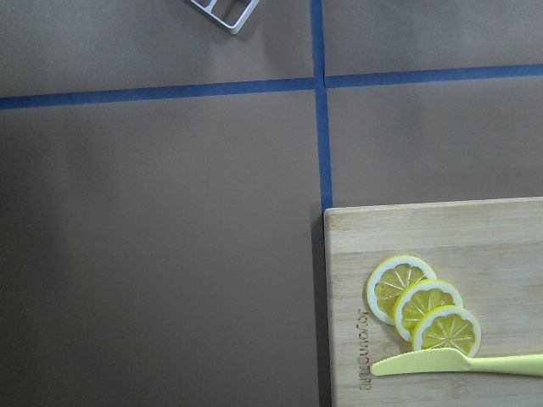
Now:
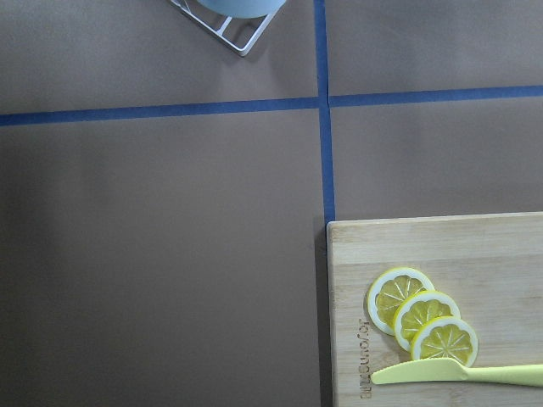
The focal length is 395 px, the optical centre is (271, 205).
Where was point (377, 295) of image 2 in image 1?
[376, 284]
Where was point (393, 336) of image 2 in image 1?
[393, 326]
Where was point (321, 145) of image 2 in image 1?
[318, 128]
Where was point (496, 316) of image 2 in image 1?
[500, 305]
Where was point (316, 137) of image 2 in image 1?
[312, 120]
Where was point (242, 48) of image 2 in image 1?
[232, 26]
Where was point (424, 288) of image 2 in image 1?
[426, 277]
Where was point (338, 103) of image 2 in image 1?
[334, 84]
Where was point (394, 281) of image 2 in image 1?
[395, 270]
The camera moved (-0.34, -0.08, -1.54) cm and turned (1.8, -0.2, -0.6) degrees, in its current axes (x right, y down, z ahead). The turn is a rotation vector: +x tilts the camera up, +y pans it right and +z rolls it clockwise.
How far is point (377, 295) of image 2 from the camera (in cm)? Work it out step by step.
Same point in image 1: (376, 284)
Lens distortion: small
With the camera's turn undone = (376, 284) rotated by (-1.8, 0.2, 0.6) degrees = (377, 298)
Parallax in y = 298 - 295 = 3 px, too small to triangulate
Estimated depth: about 33.8 cm
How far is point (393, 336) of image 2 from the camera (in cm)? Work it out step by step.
Same point in image 1: (393, 326)
Lens distortion: small
With the camera's turn undone = (393, 326) rotated by (-1.8, 0.2, 0.6) degrees = (394, 341)
Parallax in y = 341 - 336 = 5 px, too small to triangulate
Estimated depth: about 34.2 cm
